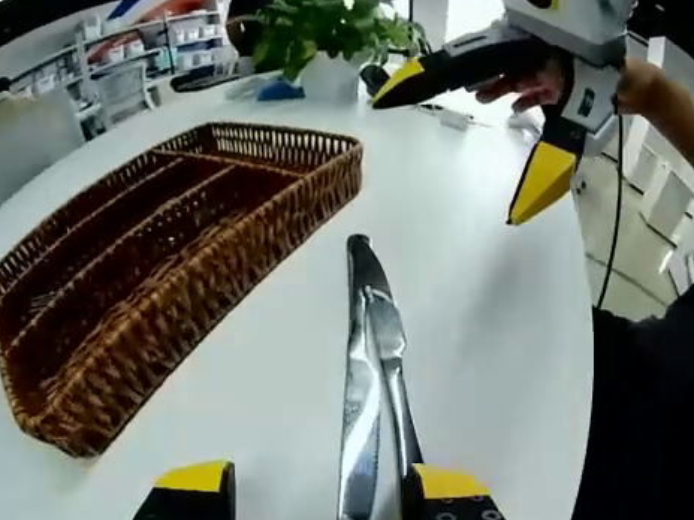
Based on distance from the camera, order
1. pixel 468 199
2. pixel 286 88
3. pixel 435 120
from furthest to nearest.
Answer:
pixel 286 88 > pixel 435 120 > pixel 468 199

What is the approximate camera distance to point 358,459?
133mm

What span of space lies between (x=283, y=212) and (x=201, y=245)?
81 mm

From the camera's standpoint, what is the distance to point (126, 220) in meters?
0.26

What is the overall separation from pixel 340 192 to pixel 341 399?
18.6cm

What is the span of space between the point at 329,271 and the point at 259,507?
165 mm

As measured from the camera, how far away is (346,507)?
11.5 cm

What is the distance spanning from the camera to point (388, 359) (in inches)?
7.07

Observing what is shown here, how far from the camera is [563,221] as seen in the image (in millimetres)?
323

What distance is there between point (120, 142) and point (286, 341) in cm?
72.5

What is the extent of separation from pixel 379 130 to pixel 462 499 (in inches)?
20.39

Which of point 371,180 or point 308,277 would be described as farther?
point 371,180

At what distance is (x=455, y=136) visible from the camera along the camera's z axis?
514mm

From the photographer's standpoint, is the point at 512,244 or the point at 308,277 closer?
the point at 308,277

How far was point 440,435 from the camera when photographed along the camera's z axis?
0.469 feet

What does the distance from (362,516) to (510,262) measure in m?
0.23

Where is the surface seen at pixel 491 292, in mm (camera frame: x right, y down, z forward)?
(111, 21, 224)

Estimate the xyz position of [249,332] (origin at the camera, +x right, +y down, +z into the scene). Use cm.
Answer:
(-6.2, 4.5, 18.9)

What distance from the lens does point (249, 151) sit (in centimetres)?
38.3

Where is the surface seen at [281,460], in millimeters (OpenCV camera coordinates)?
(-32, 99, 131)

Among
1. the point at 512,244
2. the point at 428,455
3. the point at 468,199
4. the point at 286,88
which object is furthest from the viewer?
the point at 286,88

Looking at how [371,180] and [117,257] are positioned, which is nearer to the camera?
[117,257]

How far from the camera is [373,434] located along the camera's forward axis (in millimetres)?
144
